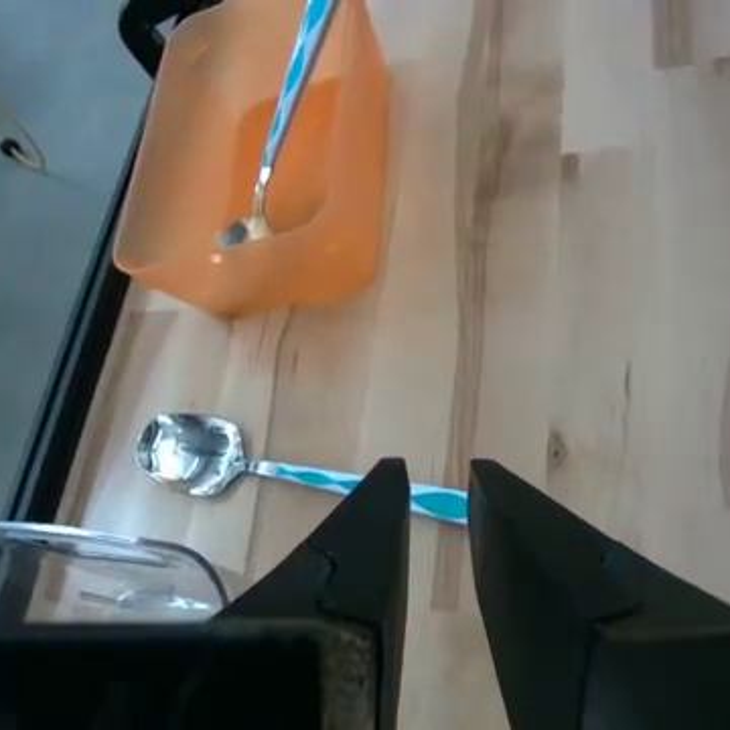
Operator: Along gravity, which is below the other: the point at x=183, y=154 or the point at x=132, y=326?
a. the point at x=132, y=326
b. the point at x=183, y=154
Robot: a.
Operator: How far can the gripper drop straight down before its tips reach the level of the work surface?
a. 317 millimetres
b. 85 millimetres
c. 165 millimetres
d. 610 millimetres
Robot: c.
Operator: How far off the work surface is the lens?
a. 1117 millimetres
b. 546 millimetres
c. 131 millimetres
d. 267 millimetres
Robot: d.
